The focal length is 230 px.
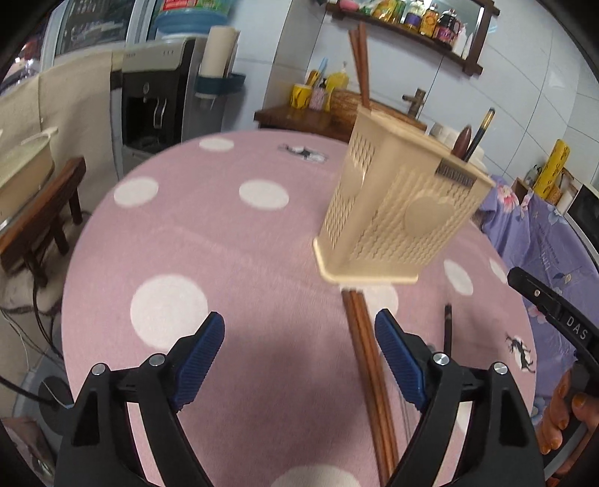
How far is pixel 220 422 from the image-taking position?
115 millimetres

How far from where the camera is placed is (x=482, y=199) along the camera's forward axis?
0.164 meters

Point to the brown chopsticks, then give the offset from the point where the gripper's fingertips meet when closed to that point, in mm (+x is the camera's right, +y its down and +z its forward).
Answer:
(369, 370), offset (57, 63, 34)

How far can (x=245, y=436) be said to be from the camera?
112 mm

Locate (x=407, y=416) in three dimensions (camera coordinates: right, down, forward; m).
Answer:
(0.091, 0.139, 0.140)

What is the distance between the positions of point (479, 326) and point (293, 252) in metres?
0.274

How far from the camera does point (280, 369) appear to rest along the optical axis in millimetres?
154

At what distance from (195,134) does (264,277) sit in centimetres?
70.6

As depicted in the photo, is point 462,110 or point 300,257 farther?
point 462,110

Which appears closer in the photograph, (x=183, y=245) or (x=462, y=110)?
(x=183, y=245)

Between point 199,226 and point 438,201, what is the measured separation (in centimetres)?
23.5

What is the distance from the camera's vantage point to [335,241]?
207 mm

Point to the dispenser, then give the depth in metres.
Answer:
(157,100), 0.515 metres

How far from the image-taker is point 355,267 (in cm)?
21.7

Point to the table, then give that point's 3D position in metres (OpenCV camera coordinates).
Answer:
[224, 239], at (-0.078, -0.012, 0.230)

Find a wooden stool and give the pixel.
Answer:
(49, 202)

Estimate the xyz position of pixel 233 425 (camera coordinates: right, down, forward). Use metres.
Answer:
(-0.044, 0.115, 0.116)

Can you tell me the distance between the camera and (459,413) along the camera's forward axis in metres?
0.142

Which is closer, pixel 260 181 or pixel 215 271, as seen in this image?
pixel 215 271

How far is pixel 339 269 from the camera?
21.7cm

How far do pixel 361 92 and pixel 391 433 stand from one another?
0.271m
